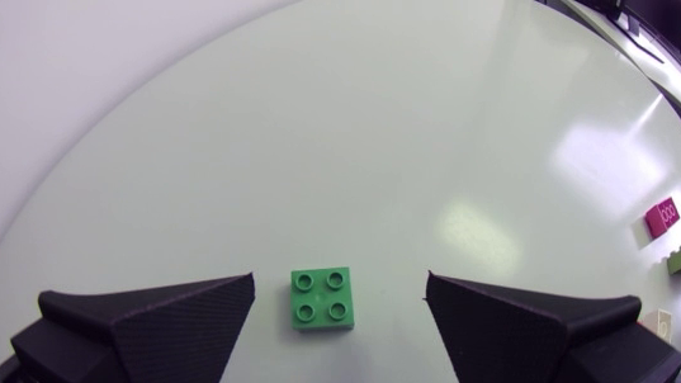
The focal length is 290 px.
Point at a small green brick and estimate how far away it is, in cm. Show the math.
Location: (321, 305)
Edge pixels: (321, 269), (323, 329)
Apparent span = √((323 − 321)² + (329 − 269)²) = 60 px
Physical span ≈ 3.1 cm
Distance from the camera = focal length × physical span / apparent span = 290 × 3.1 / 60 = 15.0 cm
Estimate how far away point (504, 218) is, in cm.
17.8
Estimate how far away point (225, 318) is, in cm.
8.6
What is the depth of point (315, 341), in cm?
14.8
